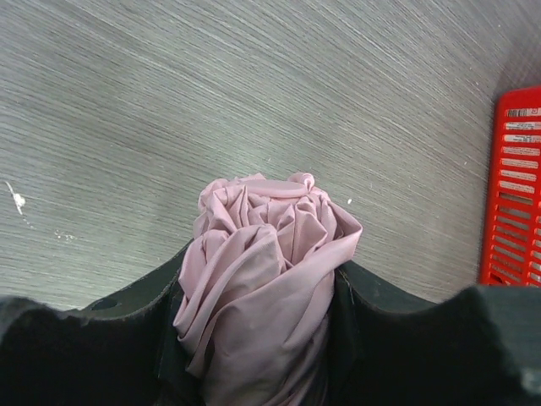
estimated 3D distance, pixel column 254, row 185 to pixel column 254, row 13: 19.8 centimeters.
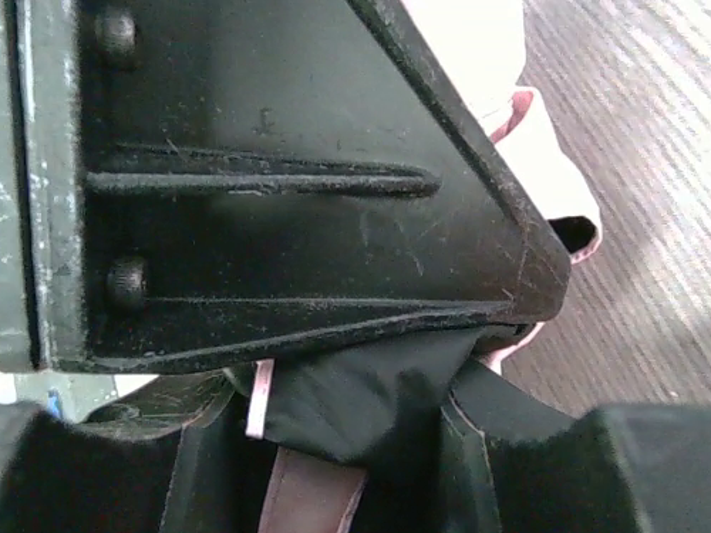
estimated 3D distance, pixel column 351, row 526 to pixel column 673, row 293: 9.2 centimeters.
